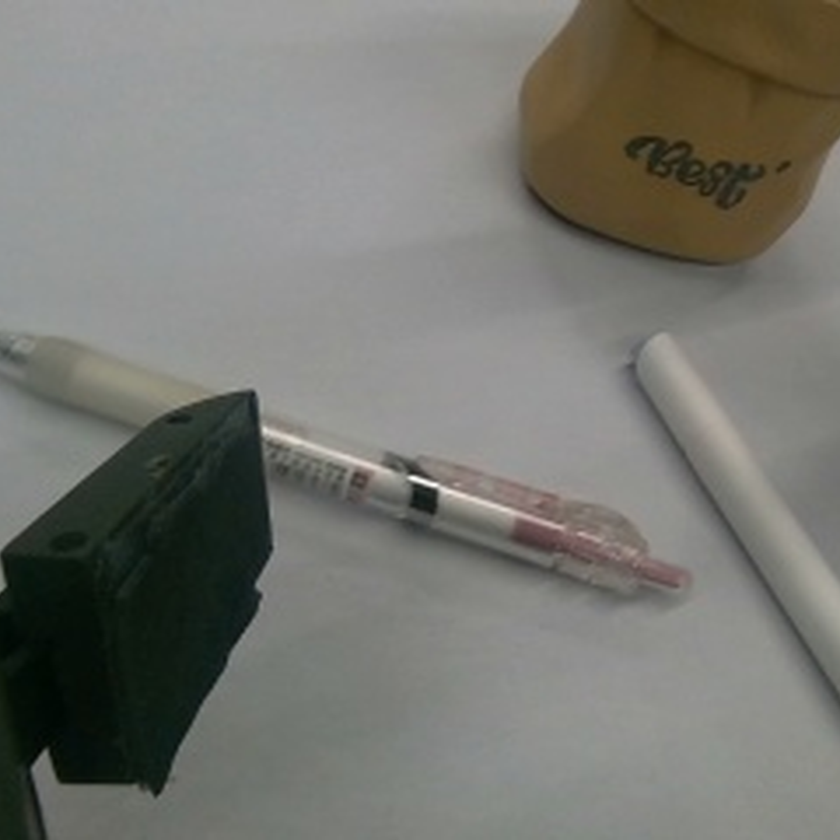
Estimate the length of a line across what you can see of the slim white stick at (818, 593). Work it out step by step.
Real size ≈ 1.2 cm
Endpoints: (788, 615), (837, 581)
Apparent size = √((837 − 788)² + (615 − 581)²) = 60 px
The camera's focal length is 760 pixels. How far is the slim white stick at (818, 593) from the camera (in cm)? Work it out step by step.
Distance from the camera = focal length × real size / apparent size = 760 × 1.2 / 60 = 15.2 cm
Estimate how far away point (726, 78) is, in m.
0.167
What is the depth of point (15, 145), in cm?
17.9
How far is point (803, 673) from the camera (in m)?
0.158
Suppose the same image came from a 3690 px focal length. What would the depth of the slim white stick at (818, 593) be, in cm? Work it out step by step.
Distance from the camera = focal length × real size / apparent size = 3690 × 1.2 / 60 = 73.8 cm
